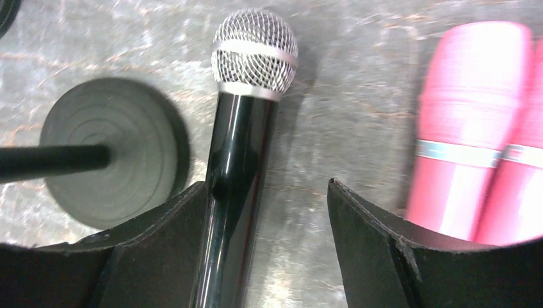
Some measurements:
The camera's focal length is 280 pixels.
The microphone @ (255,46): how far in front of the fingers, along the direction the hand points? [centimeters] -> 4.8 cm.
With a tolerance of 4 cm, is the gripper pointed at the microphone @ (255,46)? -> No.
